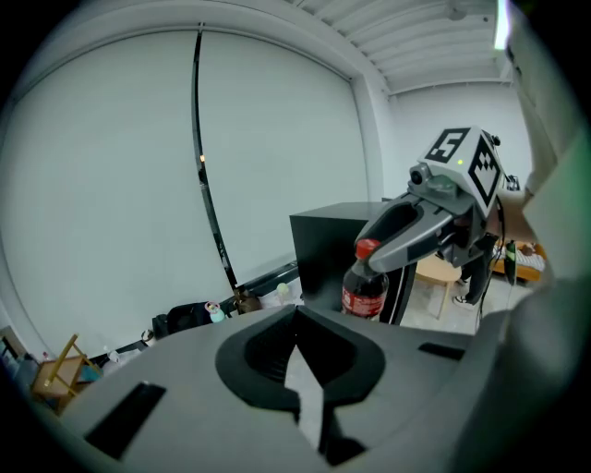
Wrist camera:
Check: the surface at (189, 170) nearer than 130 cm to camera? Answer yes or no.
yes
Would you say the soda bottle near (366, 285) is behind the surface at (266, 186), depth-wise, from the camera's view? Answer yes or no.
no
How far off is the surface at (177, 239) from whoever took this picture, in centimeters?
about 65.9 cm
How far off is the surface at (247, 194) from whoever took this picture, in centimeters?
about 81.2 cm
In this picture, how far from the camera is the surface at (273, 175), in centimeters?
about 88.6 cm
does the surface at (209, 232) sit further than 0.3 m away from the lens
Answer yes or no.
yes
